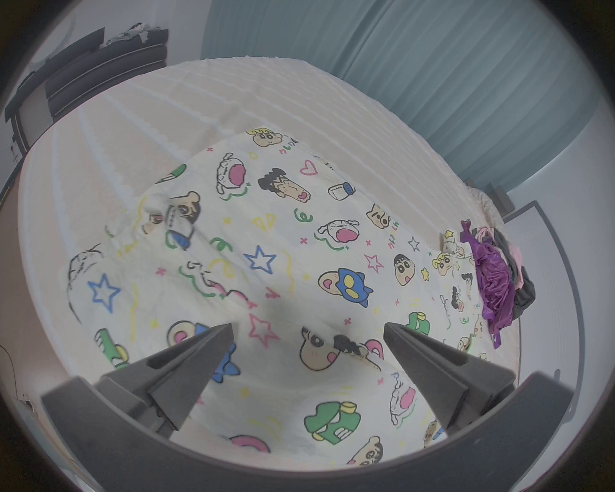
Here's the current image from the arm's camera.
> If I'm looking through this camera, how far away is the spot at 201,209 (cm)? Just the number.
14
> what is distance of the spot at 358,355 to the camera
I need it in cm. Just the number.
13
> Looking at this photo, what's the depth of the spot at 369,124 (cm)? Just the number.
43
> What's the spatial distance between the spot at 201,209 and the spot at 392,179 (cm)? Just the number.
34
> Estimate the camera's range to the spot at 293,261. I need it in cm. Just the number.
15
